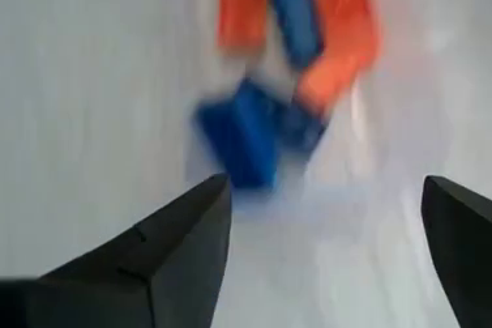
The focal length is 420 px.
fingertips → the small blue block @ 232,119: 0.14m
lateral correction for the orange block @ 242,17: 0.04m left
tool tip to the orange block @ 242,17 along axis: 0.19m
